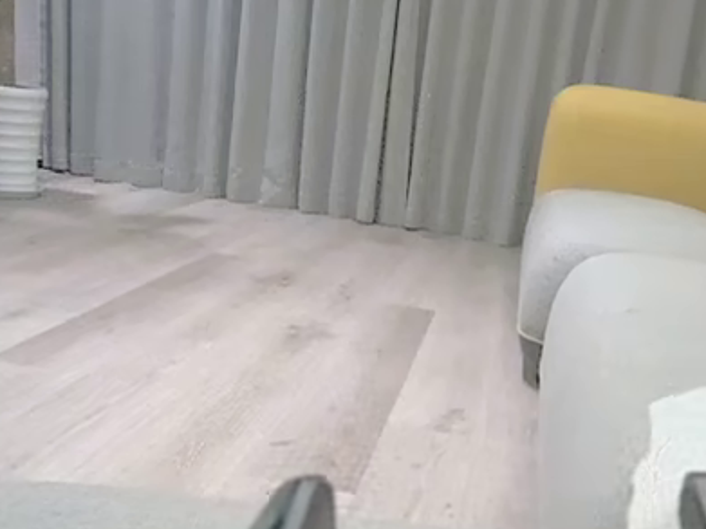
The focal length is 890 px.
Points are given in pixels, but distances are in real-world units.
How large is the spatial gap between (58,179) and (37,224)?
2.952 ft

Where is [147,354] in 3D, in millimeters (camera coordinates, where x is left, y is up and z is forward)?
(394, -181, 1800)

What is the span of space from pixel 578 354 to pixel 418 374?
0.81 metres

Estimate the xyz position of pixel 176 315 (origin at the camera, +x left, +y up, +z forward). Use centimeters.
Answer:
(38.8, -12.0, 207.9)

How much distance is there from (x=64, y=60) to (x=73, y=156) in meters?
0.36

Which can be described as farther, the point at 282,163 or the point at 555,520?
the point at 282,163

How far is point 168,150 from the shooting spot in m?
3.85

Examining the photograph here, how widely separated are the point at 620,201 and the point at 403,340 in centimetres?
81.4

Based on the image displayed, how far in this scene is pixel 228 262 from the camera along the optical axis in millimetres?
2666

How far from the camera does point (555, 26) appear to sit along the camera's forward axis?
138.74 inches

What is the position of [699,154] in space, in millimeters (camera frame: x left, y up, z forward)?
(-1055, 344, 2667)

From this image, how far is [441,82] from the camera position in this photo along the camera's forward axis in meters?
3.63

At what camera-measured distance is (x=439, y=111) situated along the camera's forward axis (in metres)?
3.65

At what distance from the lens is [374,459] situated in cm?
140.7

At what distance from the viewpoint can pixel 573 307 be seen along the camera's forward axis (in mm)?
1288

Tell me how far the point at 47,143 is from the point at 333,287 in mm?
1887

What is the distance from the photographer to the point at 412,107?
144.33 inches

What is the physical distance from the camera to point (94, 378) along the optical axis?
163.0cm

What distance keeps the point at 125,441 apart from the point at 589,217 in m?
1.19
